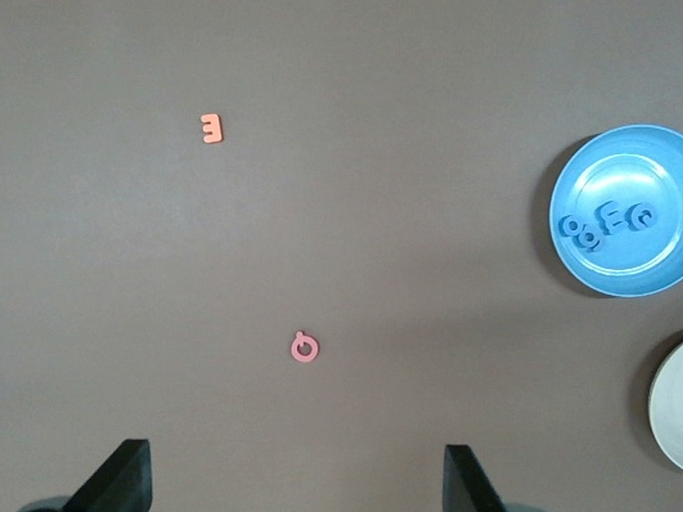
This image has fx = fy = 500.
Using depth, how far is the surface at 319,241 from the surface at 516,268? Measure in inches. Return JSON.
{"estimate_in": 9.5}
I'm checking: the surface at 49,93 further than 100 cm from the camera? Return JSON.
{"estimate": false}
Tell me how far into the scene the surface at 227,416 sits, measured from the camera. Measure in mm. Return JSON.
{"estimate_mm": 613}
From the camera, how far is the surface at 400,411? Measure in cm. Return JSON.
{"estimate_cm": 61.8}
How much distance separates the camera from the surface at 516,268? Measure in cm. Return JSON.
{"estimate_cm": 60.9}
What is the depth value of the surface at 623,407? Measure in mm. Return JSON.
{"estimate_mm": 625}
